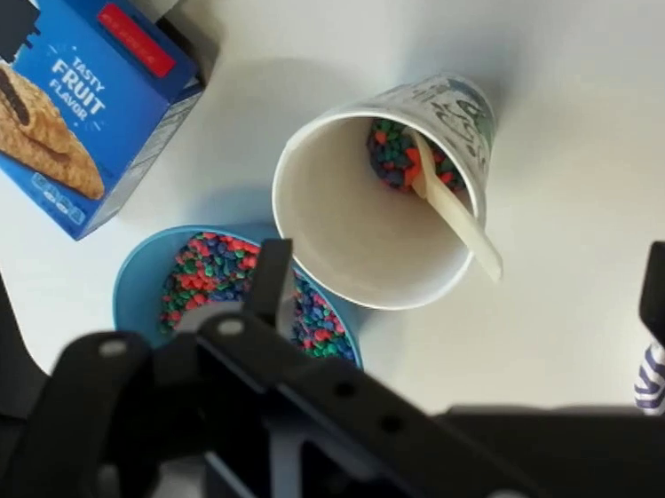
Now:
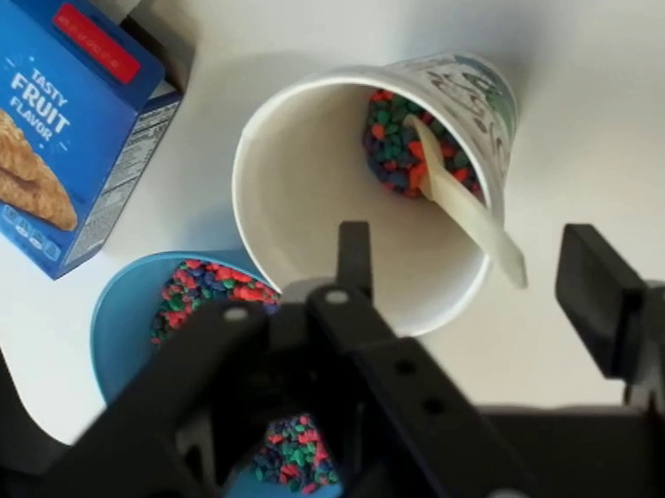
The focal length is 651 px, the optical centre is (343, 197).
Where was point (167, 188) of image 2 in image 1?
[184, 166]
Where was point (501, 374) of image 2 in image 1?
[465, 339]
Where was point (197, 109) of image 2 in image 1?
[217, 100]
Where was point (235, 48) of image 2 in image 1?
[256, 50]
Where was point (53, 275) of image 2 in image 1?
[76, 237]
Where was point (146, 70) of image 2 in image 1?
[180, 67]
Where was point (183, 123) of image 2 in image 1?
[203, 111]
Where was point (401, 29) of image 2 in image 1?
[404, 49]
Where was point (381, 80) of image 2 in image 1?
[394, 114]
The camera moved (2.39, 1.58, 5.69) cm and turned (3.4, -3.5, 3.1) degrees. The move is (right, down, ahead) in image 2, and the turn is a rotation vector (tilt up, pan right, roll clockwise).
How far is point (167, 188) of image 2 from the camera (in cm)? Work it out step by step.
In image 1: (184, 166)
Lens distortion: small
Corrected for the turn = (184, 166) rotated by (-3.4, 3.5, -3.1) degrees = (225, 212)
Parallax in x = 225 - 167 = 58 px
Pixels from centre = 225 - 343 = -118 px
Depth = (focal length · move right - pixels from centre · move ahead) / parallax = (651 · 2.39 - (-118) · 5.69) / 58 = (1555.89 - (-671.42)) / 58 = 2227.31 / 58 = 38.4 cm
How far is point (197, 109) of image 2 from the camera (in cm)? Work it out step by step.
In image 1: (217, 100)
Lens distortion: small
Corrected for the turn = (217, 100) rotated by (-3.4, 3.5, -3.1) degrees = (255, 146)
Parallax in x = 255 - 197 = 58 px
Pixels from centre = 255 - 343 = -88 px
Depth = (focal length · move right - pixels from centre · move ahead) / parallax = (651 · 2.39 - (-88) · 5.69) / 58 = (1555.89 - (-500.72)) / 58 = 2056.61 / 58 = 35.5 cm
